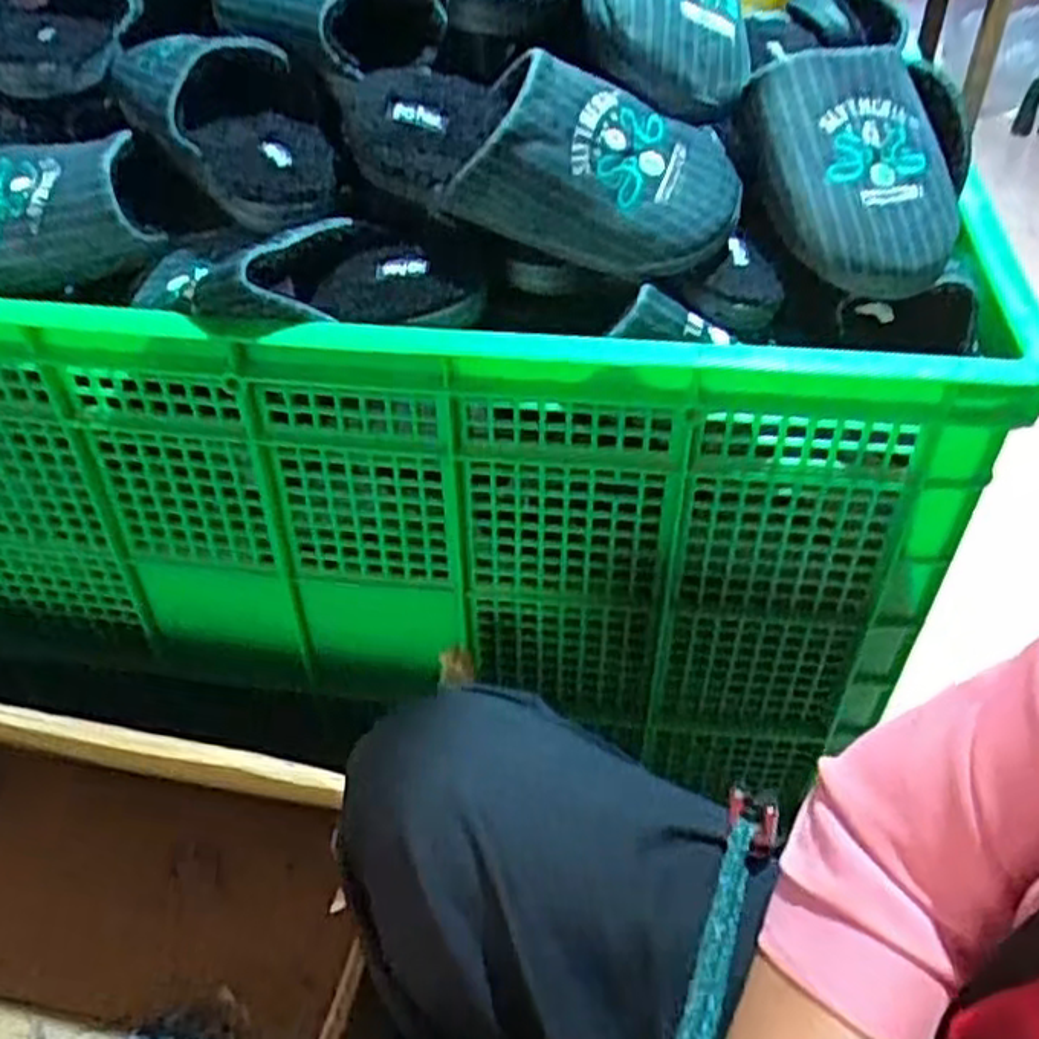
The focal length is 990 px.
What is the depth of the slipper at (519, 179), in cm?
65.5
